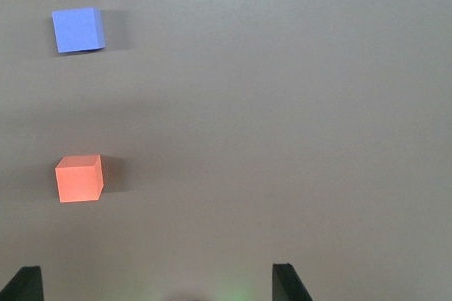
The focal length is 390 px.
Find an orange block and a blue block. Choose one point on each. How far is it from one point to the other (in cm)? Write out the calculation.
Orange block: pixel (79, 175), depth ≈ 62.6 cm
Blue block: pixel (79, 26), depth ≈ 56.3 cm
Gap across the image ≈ 22.4 cm
Depth gap = 62.6 - 56.3 = 6.3 cm
Distance = sqrt(gap across the image^2 + depth gap^2) = sqrt(22.4^2 + 6.3^2) = 23.3 cm
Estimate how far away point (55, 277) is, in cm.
73.9
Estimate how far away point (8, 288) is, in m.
0.13
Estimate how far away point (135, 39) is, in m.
0.63
